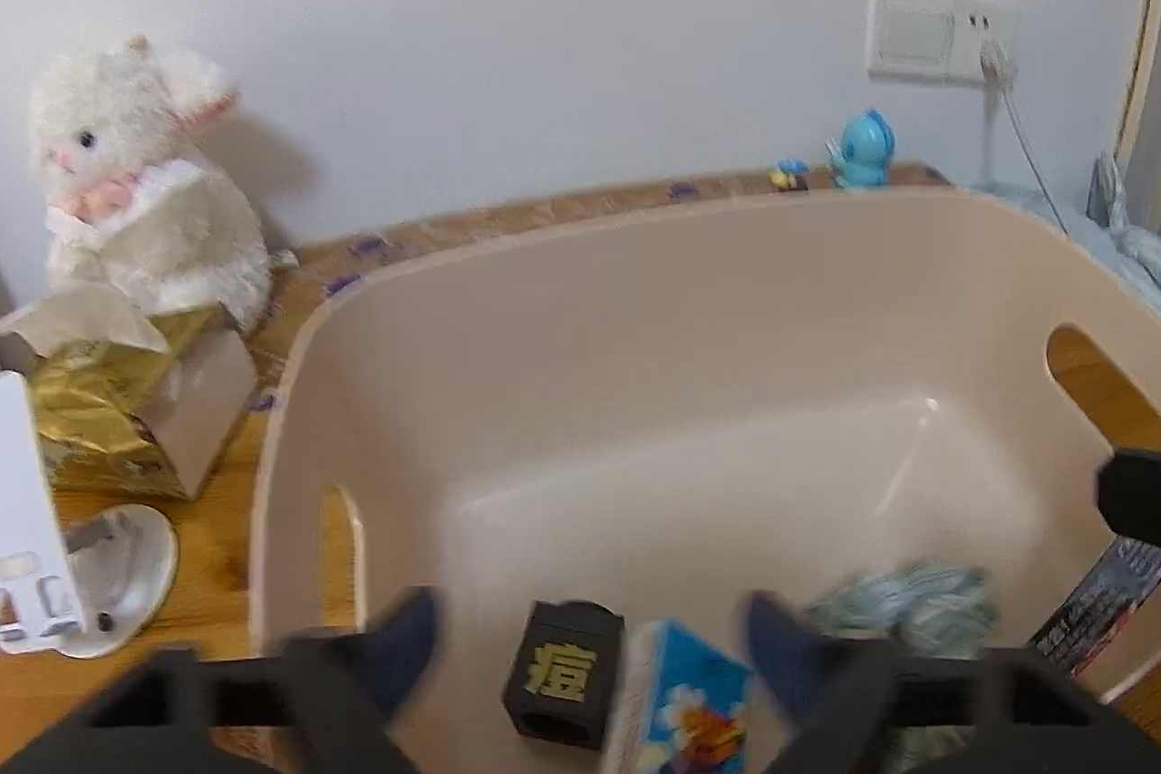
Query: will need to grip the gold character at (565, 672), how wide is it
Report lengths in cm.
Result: 1.9 cm.
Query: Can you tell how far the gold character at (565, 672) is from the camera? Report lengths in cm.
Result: 21.0 cm.
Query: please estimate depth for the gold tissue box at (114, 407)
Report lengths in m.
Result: 0.281 m.
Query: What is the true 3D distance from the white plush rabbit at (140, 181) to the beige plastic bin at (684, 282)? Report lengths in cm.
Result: 33.5 cm.
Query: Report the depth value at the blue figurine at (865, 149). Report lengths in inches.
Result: 18.6 in.
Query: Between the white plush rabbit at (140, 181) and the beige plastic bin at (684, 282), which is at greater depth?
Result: The white plush rabbit.
